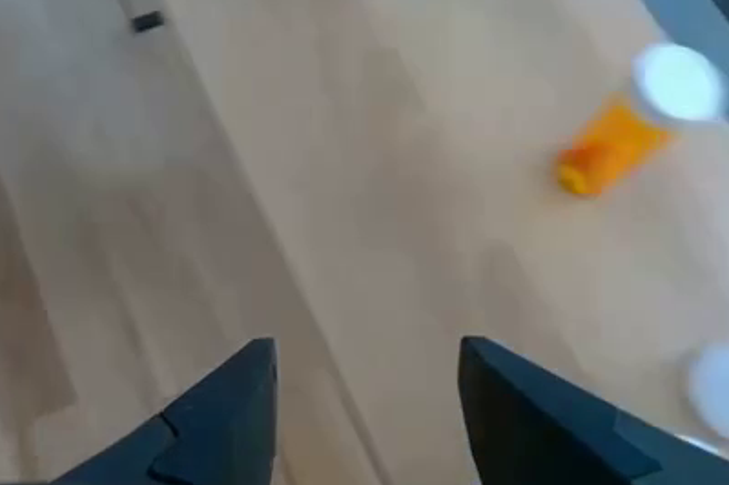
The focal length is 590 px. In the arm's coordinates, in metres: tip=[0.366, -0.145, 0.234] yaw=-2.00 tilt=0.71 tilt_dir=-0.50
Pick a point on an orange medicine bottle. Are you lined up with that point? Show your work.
Orange medicine bottle: pixel (671, 95)
Spot straight below the gripper: (311, 437)
Error right in the picture ≈ 0.096 m
Error up in the picture ≈ 0.087 m
Picture right, in the arm's axes = (cos(yaw), sin(yaw)) = (cos(-2.00), sin(-2.00)) = (-0.416, -0.909)
Picture up, in the arm's axes = (-sin(yaw), cos(yaw)) = (0.909, -0.416)
Move = error right * picture right + error up * picture up = 0.096 * (-0.416, -0.909) + 0.087 * (0.909, -0.416) = (0.039, -0.123) m
New position = tip + move = (0.366, -0.145) + (0.039, -0.123) = (0.405, -0.268) m
Length of the move = sqrt(0.039^2 + (-0.123)^2) = 0.129 m
Lined up (within 0.02 m)? 0.129 >= 0.02, so no
